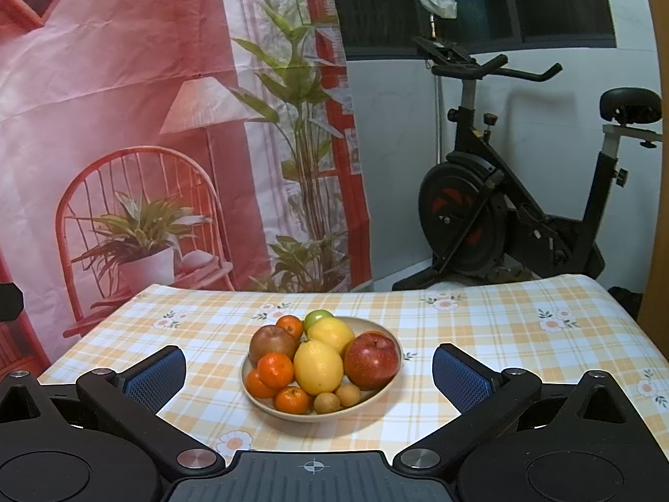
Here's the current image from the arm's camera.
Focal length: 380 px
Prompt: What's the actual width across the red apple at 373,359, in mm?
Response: 66 mm wide.

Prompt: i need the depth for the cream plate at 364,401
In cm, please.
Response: Close to 39.1 cm.

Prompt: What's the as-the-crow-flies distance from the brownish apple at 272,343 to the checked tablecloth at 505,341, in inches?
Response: 11.8 in or so.

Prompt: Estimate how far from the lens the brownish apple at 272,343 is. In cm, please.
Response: The camera is 43.9 cm from the brownish apple at 272,343.

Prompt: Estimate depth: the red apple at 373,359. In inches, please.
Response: I'd estimate 15.1 in.

